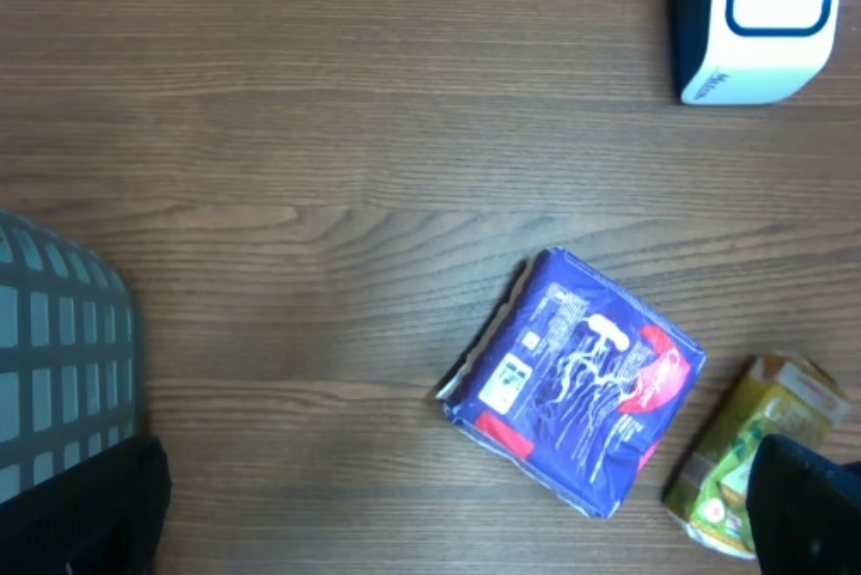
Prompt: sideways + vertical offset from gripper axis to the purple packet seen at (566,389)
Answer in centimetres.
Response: Right 7.1 cm, then down 14.2 cm

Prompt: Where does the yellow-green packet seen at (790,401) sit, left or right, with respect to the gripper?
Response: Right

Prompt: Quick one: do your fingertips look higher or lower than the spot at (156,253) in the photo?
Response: Lower

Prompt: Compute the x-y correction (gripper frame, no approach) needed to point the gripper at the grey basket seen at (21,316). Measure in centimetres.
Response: Left 18.0 cm, then down 4.7 cm

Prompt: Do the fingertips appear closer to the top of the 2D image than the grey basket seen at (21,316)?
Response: No

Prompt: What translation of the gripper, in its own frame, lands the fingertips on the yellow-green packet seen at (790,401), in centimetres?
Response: Right 22.4 cm, then down 16.4 cm, then forward 21.6 cm

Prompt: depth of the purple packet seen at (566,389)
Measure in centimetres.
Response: 33.7 cm

